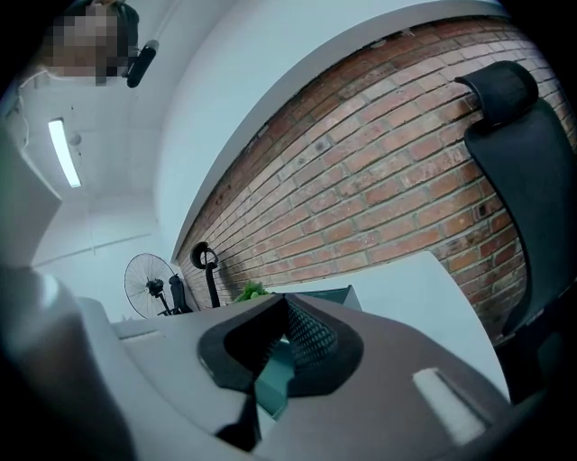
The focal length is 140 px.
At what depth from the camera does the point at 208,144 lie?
0.562 m

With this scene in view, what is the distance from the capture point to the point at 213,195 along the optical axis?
2.830ft

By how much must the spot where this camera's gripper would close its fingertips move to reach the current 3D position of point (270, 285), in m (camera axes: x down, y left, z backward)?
(0.261, 0.097, -0.598)

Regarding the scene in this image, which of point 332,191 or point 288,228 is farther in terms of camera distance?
point 288,228

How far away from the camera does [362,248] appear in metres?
0.414

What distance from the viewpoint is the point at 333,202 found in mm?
442

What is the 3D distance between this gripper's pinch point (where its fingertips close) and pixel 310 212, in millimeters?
413

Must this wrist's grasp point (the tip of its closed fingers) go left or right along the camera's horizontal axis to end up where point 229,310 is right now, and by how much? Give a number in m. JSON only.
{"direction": "left", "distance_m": 0.032}

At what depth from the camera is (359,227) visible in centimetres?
41.0

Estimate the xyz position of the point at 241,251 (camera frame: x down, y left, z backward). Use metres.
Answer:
(0.142, 0.290, -0.792)

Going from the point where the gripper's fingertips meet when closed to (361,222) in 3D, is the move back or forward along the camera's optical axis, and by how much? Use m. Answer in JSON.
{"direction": "forward", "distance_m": 0.296}

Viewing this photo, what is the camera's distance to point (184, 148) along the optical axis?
76.5 centimetres

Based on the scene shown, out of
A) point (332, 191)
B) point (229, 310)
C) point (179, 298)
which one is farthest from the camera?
point (179, 298)

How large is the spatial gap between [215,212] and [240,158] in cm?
43.5

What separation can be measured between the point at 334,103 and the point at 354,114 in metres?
0.088

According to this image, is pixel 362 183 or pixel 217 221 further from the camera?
pixel 217 221

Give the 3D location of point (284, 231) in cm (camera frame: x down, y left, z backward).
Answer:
(1.5, 2.0, -58.0)

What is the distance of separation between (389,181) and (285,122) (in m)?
0.446

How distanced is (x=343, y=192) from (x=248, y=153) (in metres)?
0.492

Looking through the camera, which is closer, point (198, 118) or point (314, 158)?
point (314, 158)

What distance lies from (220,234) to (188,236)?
797 mm

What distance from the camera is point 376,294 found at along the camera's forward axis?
38.3 centimetres

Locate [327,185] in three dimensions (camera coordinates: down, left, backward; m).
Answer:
(-0.147, -0.130, -0.440)

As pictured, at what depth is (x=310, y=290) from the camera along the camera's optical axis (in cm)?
54.5

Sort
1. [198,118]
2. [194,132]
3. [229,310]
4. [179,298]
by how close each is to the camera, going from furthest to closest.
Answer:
[179,298], [194,132], [198,118], [229,310]

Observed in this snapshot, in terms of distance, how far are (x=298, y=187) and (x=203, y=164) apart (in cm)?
54.0

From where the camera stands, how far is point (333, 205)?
445 mm
